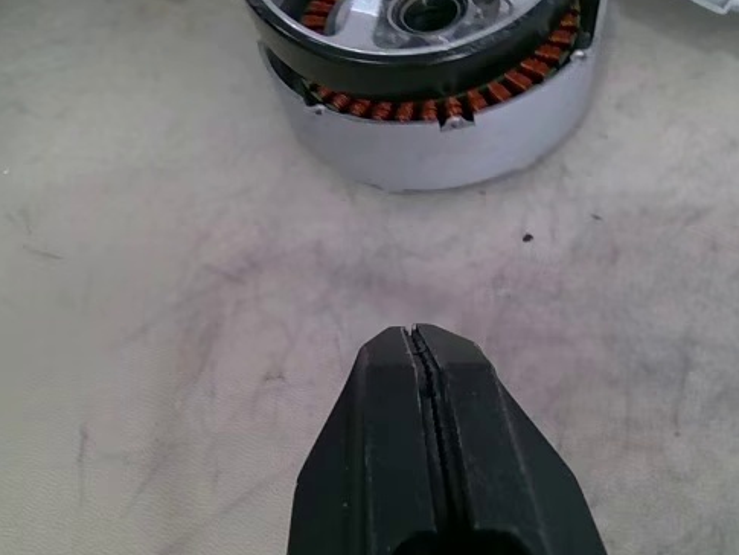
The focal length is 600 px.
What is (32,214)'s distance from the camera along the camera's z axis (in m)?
0.196

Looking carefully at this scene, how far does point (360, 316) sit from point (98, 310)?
0.078 metres

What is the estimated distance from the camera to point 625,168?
158 millimetres

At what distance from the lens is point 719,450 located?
0.404 feet

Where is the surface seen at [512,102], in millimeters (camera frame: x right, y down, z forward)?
(33, -41, 144)

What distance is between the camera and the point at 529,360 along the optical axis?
139 mm

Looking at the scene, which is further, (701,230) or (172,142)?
(172,142)

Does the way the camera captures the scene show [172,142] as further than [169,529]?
Yes

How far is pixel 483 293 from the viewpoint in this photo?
0.490 ft

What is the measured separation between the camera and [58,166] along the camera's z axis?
204 millimetres

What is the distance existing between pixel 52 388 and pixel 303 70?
10.8 cm

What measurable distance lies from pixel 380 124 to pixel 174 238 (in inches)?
2.83

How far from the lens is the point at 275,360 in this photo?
0.503ft

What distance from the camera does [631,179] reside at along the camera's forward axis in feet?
0.512

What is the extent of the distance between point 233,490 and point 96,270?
81mm

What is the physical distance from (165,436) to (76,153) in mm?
110

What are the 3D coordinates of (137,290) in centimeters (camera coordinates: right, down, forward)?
(-6.6, 0.4, 17.2)

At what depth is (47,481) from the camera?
15.1cm

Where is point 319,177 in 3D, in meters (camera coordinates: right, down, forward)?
(-0.015, -0.029, 0.178)

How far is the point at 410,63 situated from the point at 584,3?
51 millimetres

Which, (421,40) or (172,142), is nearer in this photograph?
(421,40)
